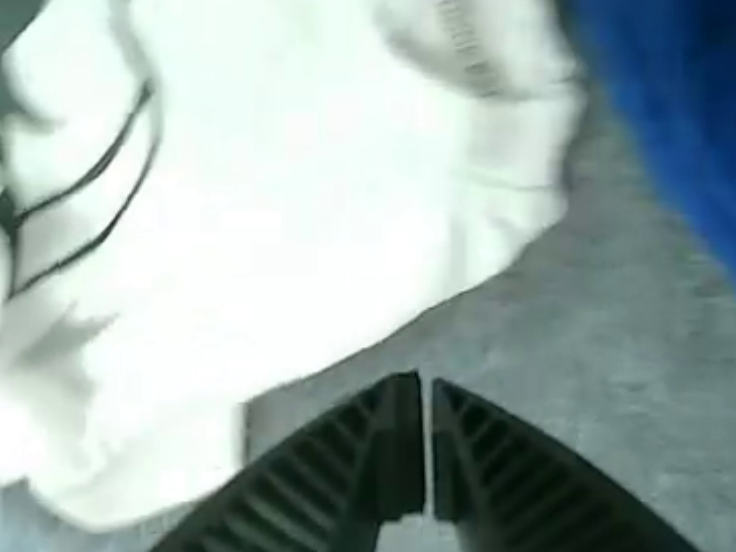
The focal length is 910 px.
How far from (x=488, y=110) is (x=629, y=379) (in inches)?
2.92

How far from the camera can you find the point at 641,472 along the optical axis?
0.220 metres

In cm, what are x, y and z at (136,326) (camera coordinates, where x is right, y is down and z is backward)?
(-5.8, 1.3, -24.1)

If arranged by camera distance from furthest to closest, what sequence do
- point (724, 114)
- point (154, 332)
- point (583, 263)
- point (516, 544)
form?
point (154, 332)
point (583, 263)
point (724, 114)
point (516, 544)

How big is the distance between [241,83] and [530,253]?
79 millimetres

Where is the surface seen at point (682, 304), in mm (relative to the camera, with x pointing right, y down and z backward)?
(74, 7, -208)

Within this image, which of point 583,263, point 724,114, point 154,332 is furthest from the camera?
point 154,332

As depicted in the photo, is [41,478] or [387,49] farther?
[41,478]

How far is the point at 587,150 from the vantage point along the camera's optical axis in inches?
8.15

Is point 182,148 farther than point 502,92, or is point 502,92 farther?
point 182,148

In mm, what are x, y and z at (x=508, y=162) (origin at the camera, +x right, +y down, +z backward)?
(31, -25, -200)

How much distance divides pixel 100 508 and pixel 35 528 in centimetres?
3.4

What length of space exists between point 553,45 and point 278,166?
69mm

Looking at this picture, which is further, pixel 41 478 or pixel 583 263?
pixel 41 478

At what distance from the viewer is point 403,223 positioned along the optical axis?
0.206 metres

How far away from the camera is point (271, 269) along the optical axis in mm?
224

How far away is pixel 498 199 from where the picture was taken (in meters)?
0.201

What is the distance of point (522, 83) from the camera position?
0.663 ft

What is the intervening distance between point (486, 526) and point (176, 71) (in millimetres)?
159

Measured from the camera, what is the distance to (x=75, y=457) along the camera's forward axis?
0.245 meters

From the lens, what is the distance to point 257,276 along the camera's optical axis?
0.226 m

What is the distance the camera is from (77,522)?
0.277 m
